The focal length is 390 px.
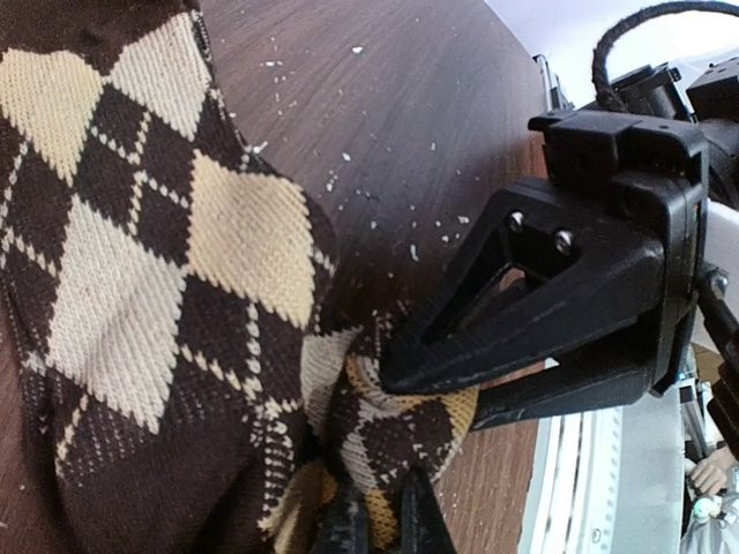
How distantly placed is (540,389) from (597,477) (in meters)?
0.178

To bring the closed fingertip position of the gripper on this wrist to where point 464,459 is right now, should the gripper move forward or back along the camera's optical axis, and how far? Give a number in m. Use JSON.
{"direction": "forward", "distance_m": 0.046}

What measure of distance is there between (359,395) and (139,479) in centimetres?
5.6

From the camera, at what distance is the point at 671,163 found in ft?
0.259

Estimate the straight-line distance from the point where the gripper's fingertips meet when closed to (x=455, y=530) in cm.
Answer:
5.9

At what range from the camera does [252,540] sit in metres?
0.070

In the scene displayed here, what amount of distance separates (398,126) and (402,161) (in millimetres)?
21

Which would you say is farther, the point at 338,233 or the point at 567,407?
the point at 338,233

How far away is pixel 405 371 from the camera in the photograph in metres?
0.097

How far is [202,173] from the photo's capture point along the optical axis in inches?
3.59

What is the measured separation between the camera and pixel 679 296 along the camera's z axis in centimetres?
8.9

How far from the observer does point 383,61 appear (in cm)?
18.3

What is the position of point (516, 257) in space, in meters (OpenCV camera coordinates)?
(0.043, -0.009, 0.118)

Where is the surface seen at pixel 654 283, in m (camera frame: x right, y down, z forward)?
(0.068, -0.001, 0.080)

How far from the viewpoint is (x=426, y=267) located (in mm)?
156

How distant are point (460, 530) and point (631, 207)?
4.99 inches

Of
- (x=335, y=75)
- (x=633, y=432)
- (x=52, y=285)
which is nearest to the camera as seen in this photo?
(x=52, y=285)

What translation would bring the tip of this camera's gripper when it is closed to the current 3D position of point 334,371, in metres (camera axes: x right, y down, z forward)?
(-0.014, -0.030, 0.010)

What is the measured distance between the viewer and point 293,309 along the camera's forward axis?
86mm

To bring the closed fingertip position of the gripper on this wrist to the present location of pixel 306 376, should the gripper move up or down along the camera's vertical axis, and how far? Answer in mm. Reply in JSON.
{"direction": "up", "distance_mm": 29}

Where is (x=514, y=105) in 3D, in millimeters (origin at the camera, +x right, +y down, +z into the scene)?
(116, -158, 299)

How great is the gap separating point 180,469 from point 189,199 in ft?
0.207

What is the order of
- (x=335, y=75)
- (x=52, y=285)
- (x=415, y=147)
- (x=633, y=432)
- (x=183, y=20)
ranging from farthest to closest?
(x=633, y=432) → (x=415, y=147) → (x=335, y=75) → (x=183, y=20) → (x=52, y=285)

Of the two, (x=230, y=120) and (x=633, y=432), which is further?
(x=633, y=432)

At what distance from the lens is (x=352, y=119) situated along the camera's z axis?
0.152 m

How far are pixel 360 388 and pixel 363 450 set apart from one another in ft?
0.056

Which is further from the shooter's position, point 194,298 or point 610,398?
point 610,398
